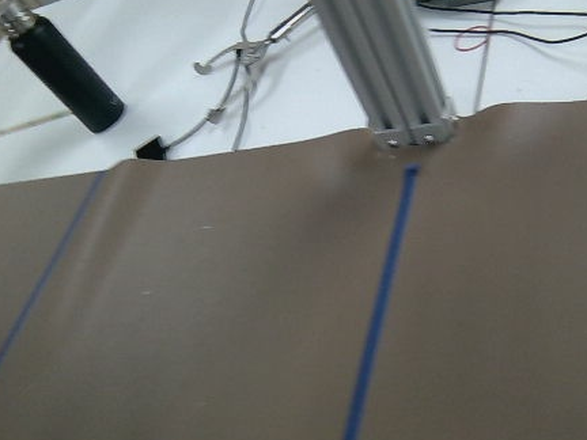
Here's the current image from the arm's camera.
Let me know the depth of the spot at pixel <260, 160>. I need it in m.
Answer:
The range from the camera to the spot at pixel <260, 160> is 0.629 m.
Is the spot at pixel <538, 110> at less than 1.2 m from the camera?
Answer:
Yep.
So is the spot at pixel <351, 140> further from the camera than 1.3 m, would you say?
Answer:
Nope.
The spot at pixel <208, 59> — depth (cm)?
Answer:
The distance between the lens and the spot at pixel <208, 59> is 101.2 cm.
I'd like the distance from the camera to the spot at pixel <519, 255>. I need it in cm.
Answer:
The camera sees the spot at pixel <519, 255> at a depth of 43.0 cm.
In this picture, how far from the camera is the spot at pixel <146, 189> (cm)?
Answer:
The camera is separated from the spot at pixel <146, 189> by 69.0 cm.
